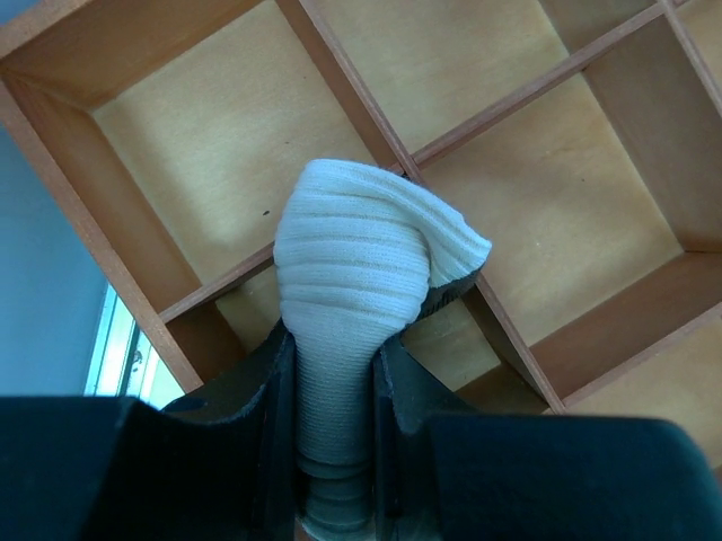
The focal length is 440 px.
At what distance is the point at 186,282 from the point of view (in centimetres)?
15.5

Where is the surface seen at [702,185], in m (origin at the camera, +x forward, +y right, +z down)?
(0.142, 0.112, -0.029)

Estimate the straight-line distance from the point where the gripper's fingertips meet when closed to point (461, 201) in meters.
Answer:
0.065

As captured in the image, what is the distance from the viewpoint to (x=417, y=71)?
6.37 inches

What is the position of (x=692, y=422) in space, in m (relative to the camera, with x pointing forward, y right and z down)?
(0.174, 0.133, 0.059)

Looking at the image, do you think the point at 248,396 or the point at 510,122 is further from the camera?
the point at 510,122

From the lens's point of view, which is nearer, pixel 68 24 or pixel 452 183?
pixel 68 24

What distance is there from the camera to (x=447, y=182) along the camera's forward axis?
166 mm

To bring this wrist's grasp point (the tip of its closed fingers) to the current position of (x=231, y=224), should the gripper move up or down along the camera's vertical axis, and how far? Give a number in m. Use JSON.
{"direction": "up", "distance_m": 0.036}

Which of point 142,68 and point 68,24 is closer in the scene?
point 68,24

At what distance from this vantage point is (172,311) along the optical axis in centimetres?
12.3

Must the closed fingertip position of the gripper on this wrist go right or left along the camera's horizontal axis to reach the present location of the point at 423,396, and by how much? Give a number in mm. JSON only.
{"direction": "right", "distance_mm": 18}

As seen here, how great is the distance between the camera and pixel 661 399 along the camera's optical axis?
0.569 ft

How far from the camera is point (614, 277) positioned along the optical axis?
0.554 feet

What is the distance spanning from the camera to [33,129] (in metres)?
0.119

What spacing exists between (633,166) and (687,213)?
0.025 metres

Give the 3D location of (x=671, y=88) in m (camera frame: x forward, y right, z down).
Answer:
(0.132, 0.095, -0.056)

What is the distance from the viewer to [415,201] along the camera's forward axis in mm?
109

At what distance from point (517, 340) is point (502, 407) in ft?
0.098

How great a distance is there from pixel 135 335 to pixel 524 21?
0.191 m

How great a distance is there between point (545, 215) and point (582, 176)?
20 mm

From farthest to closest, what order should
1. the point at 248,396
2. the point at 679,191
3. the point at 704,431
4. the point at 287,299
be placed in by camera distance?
the point at 704,431 > the point at 679,191 > the point at 287,299 > the point at 248,396

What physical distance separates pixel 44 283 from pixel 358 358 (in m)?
0.134

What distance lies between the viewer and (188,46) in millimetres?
157

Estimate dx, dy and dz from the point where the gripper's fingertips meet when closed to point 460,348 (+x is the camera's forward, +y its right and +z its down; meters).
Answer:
(0.022, 0.045, 0.012)

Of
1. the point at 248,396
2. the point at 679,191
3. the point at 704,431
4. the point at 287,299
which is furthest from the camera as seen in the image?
the point at 704,431
